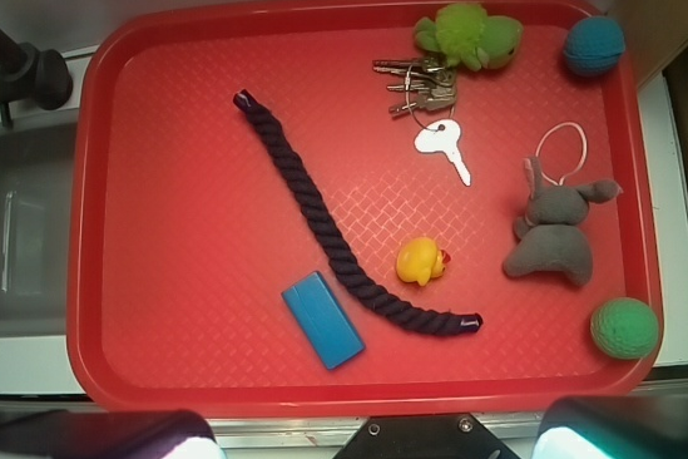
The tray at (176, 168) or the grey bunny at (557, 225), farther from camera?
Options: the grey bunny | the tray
the tray
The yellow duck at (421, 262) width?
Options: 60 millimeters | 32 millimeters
32 millimeters
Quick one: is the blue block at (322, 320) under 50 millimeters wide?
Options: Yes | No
Yes
